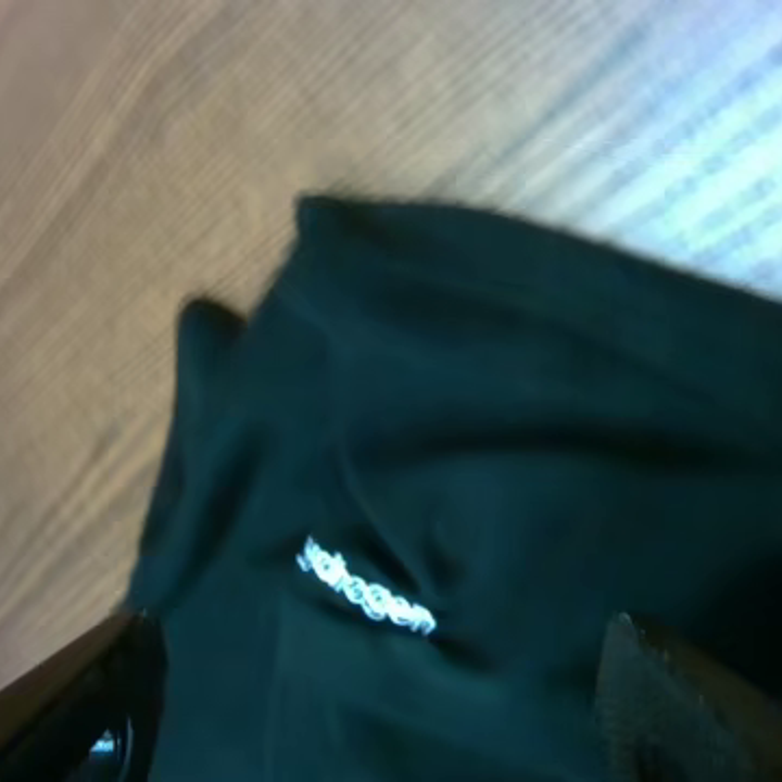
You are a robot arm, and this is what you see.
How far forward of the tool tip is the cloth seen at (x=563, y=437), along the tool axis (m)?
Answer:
0.101
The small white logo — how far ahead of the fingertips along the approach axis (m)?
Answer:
0.106
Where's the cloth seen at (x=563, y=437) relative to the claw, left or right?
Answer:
right
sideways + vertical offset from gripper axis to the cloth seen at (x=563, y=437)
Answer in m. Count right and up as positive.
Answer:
(0.050, -0.023)
